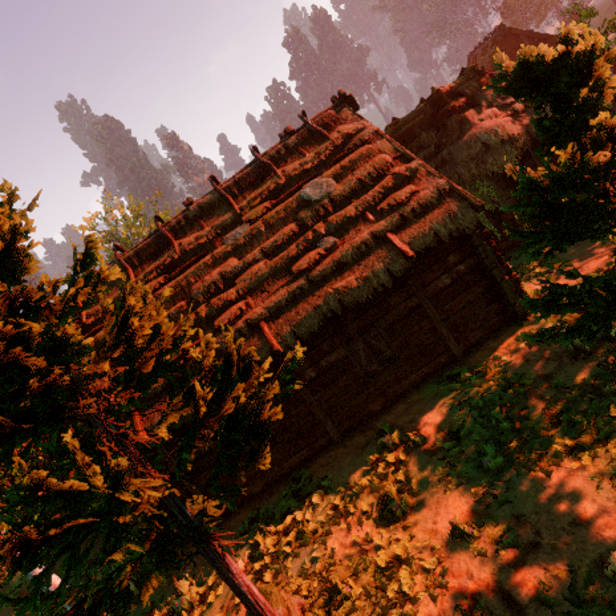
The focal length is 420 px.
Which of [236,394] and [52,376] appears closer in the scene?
[52,376]

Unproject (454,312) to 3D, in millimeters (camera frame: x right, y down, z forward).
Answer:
(3895, 101, 11720)

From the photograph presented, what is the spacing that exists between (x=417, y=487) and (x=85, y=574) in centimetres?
1271

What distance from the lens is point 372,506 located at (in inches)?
358

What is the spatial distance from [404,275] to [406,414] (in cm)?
358

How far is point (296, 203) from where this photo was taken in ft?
40.8

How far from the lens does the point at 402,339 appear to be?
38.2 ft

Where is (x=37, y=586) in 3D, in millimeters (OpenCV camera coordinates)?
(-2669, 2731, 4107)

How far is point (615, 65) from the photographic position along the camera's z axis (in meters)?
31.4

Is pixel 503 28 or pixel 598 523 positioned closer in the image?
pixel 598 523

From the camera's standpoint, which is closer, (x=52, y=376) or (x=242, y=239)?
(x=52, y=376)

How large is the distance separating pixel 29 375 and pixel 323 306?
714 cm

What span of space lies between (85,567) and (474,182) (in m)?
19.7

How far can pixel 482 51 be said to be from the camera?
37.5 m

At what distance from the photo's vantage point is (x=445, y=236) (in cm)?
1091

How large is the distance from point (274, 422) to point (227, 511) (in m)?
2.87

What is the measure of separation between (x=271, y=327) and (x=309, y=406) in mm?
2509

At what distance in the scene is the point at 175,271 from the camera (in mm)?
12817

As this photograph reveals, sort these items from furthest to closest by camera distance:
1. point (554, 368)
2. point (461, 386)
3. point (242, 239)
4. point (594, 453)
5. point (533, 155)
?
point (533, 155)
point (242, 239)
point (461, 386)
point (554, 368)
point (594, 453)

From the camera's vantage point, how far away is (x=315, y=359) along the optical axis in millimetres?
11398

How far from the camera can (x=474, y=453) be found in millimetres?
8954

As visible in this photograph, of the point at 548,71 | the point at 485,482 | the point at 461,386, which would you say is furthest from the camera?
the point at 461,386

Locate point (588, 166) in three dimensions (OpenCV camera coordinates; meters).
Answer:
(3.56, -1.82, 5.62)
